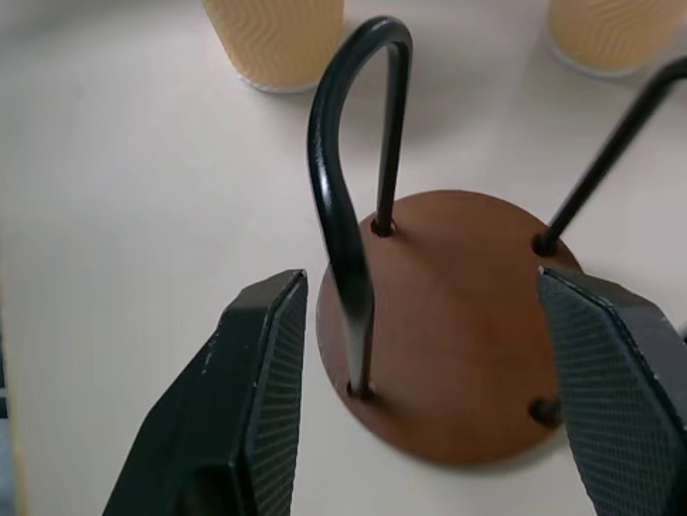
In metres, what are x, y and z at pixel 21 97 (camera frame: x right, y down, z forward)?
(-0.153, -0.077, 0.265)

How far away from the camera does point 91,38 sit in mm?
276

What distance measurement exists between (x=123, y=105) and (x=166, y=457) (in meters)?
0.236

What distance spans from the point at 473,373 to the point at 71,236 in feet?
0.572

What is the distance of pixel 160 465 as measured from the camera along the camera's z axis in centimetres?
6.3

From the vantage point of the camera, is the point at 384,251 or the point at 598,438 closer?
the point at 598,438

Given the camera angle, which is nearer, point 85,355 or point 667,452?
point 667,452

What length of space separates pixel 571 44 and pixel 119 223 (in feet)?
0.710

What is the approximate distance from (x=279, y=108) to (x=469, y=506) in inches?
7.24

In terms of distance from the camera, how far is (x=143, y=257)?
235 millimetres

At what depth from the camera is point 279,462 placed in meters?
0.075

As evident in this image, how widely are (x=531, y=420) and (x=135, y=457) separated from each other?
6.49 inches

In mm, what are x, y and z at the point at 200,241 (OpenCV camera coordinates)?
(-60, -7, 237)

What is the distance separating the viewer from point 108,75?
0.881 ft

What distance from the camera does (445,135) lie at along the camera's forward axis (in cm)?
25.0

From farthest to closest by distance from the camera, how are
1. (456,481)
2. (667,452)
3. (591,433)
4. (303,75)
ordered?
1. (303,75)
2. (456,481)
3. (591,433)
4. (667,452)

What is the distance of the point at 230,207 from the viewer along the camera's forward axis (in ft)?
0.795

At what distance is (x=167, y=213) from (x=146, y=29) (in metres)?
0.105

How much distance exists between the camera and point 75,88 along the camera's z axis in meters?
0.266

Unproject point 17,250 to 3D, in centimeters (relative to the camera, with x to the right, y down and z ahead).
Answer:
(-13.7, -0.3, 23.8)

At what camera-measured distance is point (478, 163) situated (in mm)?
244

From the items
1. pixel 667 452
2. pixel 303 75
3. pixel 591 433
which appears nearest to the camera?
pixel 667 452

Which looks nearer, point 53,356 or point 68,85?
point 53,356
